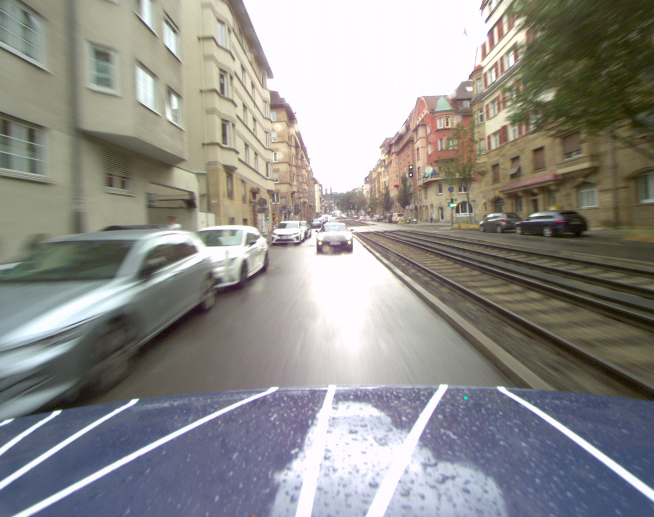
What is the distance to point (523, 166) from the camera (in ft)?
88.3

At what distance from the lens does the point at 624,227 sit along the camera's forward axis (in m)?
18.0

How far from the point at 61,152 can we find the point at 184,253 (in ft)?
19.2

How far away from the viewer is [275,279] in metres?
9.45

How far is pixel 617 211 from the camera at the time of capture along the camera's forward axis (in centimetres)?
1822

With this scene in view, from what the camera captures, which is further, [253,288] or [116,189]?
[116,189]

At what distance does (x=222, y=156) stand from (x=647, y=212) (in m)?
23.6

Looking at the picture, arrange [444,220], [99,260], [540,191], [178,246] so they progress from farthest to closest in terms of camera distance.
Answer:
[444,220]
[540,191]
[178,246]
[99,260]

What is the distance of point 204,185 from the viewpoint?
63.2 feet

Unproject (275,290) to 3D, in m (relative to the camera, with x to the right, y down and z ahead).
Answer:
(-1.22, 0.72, 7.93)

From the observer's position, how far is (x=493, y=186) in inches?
1277

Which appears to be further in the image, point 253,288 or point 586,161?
point 586,161

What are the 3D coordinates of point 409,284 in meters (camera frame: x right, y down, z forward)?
(2.04, 0.62, 8.19)

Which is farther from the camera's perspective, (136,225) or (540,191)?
(540,191)

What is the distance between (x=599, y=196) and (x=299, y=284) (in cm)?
2119

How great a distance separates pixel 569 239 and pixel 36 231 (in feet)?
71.6

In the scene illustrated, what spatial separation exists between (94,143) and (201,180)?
10094 millimetres

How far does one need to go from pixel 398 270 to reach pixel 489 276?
2740 millimetres

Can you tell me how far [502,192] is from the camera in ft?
96.3

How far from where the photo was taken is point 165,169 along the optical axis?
43.1 ft

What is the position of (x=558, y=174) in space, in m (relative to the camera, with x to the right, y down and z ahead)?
(16.14, -5.83, 22.12)

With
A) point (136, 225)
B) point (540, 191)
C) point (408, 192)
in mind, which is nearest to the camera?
point (136, 225)

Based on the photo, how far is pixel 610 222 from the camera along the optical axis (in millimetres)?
18860
